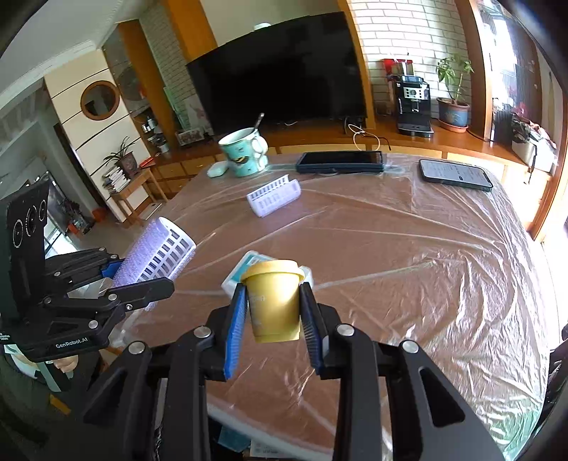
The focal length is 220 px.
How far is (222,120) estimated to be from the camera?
1.546m

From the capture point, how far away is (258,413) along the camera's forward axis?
142 mm

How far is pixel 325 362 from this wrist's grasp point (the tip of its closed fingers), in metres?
0.065

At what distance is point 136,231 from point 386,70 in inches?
110.43

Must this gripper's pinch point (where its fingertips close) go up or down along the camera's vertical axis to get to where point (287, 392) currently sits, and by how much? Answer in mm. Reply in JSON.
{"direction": "down", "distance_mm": 93}

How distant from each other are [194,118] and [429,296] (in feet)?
8.161

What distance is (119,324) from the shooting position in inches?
9.72

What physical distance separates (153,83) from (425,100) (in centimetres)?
253.8

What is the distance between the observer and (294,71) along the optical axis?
3.562 feet

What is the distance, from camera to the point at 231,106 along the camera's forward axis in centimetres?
142.9

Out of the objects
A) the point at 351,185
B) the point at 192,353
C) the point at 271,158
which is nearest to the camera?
the point at 192,353

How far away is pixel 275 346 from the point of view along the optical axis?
0.605ft

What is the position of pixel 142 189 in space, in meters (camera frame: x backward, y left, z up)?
(-2.385, 1.672, 0.624)

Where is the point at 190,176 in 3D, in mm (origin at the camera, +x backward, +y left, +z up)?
(-1964, 801, 603)

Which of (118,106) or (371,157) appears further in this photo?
(118,106)

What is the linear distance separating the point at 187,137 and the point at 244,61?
1.064 metres

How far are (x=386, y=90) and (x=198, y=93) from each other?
4.725 feet

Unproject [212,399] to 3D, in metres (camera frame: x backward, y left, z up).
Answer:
(-0.158, 0.057, -0.150)

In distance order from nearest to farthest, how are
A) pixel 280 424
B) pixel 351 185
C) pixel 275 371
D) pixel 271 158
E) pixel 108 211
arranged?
1. pixel 280 424
2. pixel 275 371
3. pixel 351 185
4. pixel 271 158
5. pixel 108 211

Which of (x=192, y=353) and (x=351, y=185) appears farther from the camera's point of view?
(x=351, y=185)

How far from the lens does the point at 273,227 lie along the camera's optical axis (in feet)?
0.993

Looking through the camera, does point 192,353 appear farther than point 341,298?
No

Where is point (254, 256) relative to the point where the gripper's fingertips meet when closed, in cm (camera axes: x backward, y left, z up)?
(-11.1, 2.2, 1.7)

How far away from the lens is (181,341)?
0.232 feet

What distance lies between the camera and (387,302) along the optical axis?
0.594 feet

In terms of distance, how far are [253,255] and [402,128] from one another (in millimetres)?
1253

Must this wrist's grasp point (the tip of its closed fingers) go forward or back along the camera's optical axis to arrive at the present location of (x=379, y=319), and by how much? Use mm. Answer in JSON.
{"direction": "forward", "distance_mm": 43}
